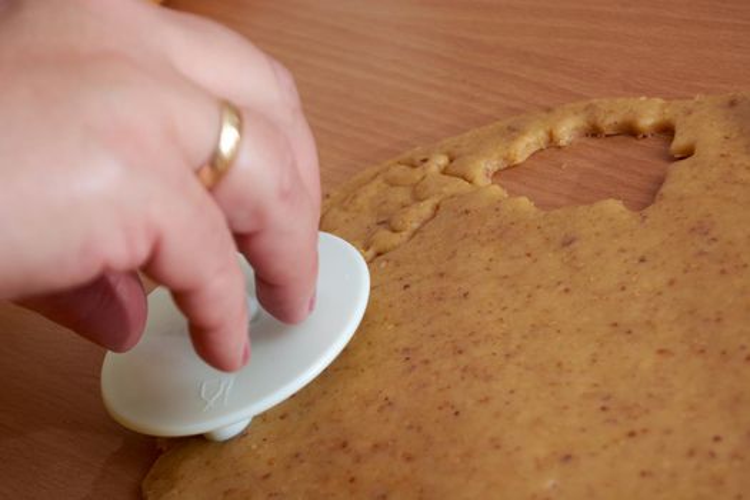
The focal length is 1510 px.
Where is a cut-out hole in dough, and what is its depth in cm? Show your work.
Location: (592, 172)
Edge pixels: (495, 182), (675, 160)
Size in the image = √((675 - 495)² + (182 - 160)²) = 181 px
Physical size ≈ 5.7 cm
Distance from the camera = focal length × physical size / size in the image = 1510 × 5.7 / 181 = 47.6 cm
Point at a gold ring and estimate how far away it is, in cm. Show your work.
Location: (223, 146)
Edge pixels: (209, 187), (236, 107)
Size in the image = √((236 - 209)² + (187 - 107)²) = 84 px
Physical size ≈ 1.9 cm
Distance from the camera = focal length × physical size / size in the image = 1510 × 1.9 / 84 = 34.2 cm
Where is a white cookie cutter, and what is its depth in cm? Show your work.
Location: (250, 390)
Edge pixels: (110, 413), (367, 293)
Size in the image = √((367 - 110)² + (413 - 293)²) = 284 px
Physical size ≈ 7.9 cm
Distance from the camera = focal length × physical size / size in the image = 1510 × 7.9 / 284 = 42.0 cm
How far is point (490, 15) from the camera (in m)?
0.571
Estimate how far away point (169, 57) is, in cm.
35.1
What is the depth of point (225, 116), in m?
0.339
